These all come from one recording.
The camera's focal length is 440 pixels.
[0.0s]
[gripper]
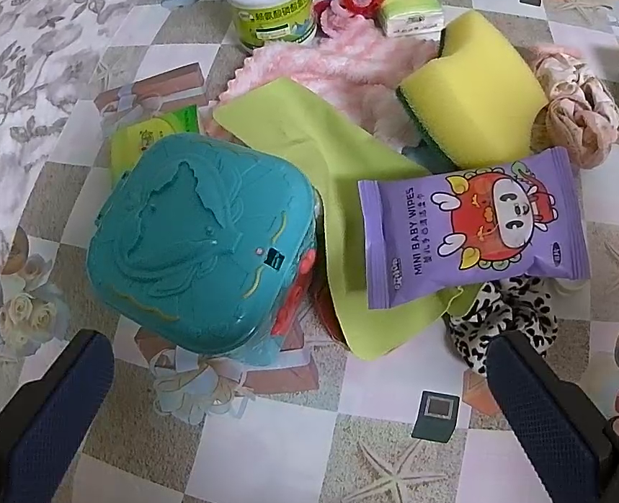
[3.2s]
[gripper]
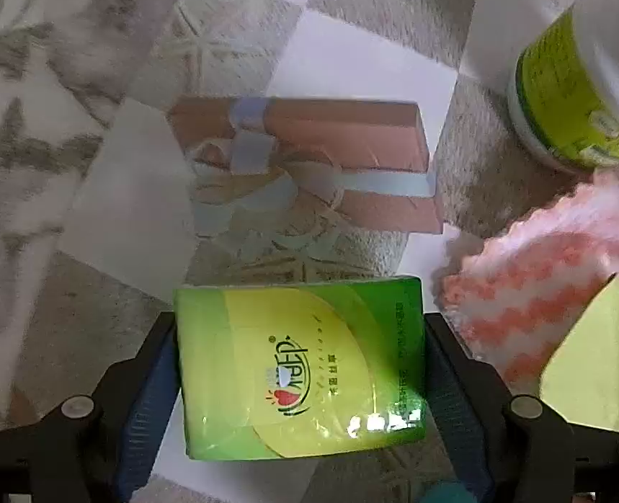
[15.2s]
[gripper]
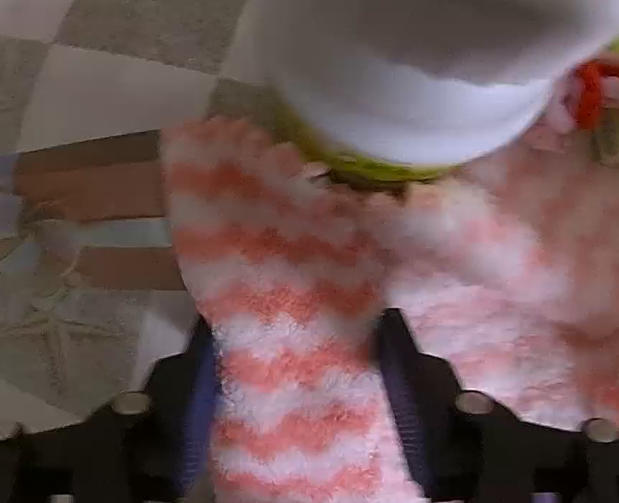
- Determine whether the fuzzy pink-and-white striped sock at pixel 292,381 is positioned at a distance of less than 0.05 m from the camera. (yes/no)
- No
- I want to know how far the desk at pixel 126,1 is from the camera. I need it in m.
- 0.129 m
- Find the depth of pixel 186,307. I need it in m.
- 0.130 m
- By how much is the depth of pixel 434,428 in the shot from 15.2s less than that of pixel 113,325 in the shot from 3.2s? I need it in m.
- 0.065 m
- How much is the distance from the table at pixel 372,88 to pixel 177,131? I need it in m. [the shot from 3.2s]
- 0.074 m
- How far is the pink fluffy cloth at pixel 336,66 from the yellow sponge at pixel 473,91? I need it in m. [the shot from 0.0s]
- 0.111 m
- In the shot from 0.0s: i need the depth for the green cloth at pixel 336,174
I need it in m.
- 0.246 m
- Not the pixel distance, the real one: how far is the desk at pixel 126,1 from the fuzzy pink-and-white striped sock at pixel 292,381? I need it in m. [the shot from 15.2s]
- 0.137 m
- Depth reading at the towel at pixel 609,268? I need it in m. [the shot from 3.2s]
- 0.142 m
